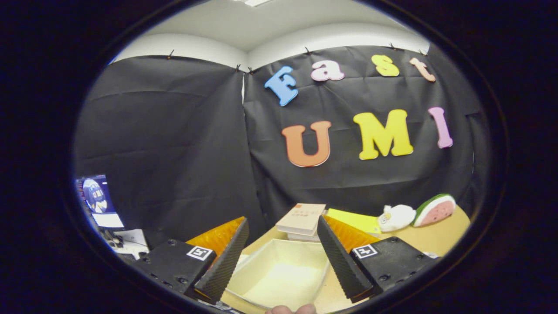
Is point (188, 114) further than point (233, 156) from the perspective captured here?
No

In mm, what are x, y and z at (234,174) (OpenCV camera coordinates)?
(-330, 107, 916)

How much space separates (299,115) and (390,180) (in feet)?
2.45

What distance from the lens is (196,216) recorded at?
2.156 feet

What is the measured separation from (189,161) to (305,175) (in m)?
0.71

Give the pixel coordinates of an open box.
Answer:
[279,272]

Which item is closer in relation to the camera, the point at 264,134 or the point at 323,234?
the point at 323,234

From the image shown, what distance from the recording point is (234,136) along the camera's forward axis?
0.95 meters

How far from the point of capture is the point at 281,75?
0.92 meters

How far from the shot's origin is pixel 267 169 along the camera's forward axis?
0.98 m

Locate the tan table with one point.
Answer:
[440, 239]

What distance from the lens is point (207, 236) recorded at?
0.09 meters

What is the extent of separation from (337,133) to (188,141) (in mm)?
881

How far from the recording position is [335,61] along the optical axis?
2.324ft

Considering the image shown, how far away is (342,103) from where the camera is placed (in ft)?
2.43

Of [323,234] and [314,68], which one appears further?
[314,68]

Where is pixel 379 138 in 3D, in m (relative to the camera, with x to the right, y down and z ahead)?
(0.555, -0.148, 0.655)

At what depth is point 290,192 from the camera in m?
0.92

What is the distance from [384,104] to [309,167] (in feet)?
2.19
